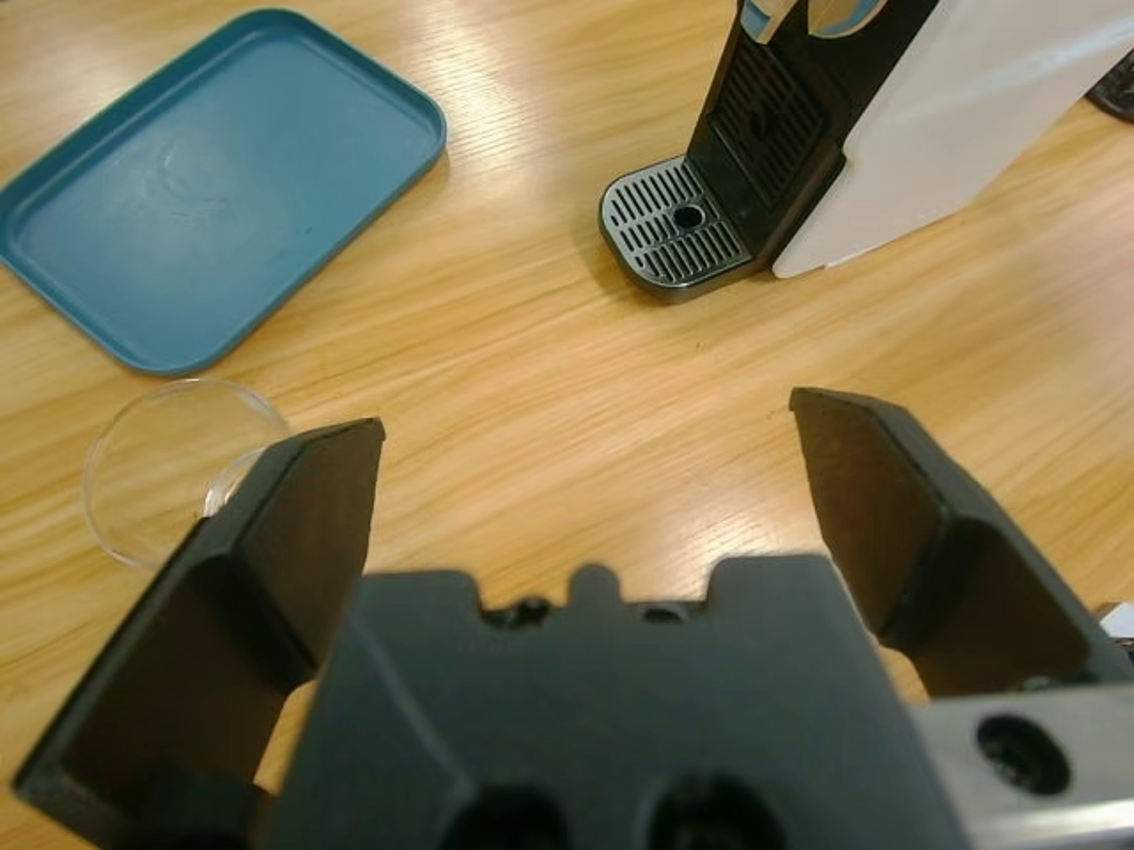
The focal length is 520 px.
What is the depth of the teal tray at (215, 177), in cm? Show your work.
Actual span ≈ 24.0 cm
Edges: (64, 317), (357, 51)
Span in pixels = √((357 − 64)² + (317 − 51)²) = 396 px
Depth = focal length × actual span ÷ span in pixels = 520 × 24.0 ÷ 396 = 31.5 cm
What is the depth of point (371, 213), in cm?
31.1
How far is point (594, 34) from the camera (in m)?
0.385
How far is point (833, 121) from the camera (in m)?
0.233
